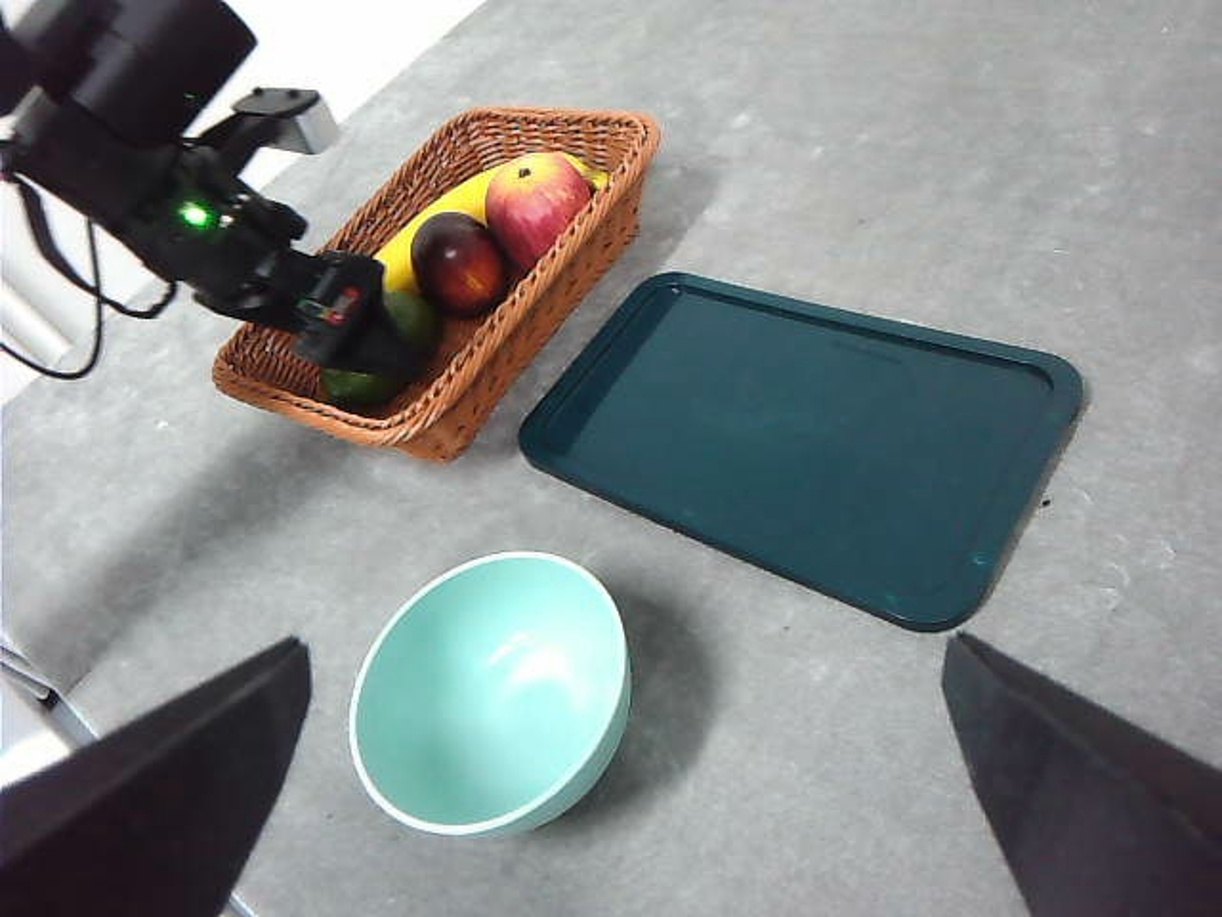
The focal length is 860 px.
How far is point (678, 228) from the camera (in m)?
0.590
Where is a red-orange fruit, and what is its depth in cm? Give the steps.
Position in the image: (537, 197)
Edge pixels: (497, 240), (567, 159)
Span in the image = √((567 − 497)² + (240 − 159)²) = 107 px
Physical span ≈ 6.7 cm
Distance = focal length × physical span / span in the image = 860 × 6.7 / 107 = 53.9 cm
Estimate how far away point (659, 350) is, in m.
0.516
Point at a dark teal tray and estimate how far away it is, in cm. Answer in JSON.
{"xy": [812, 442], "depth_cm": 44.1}
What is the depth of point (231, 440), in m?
0.592
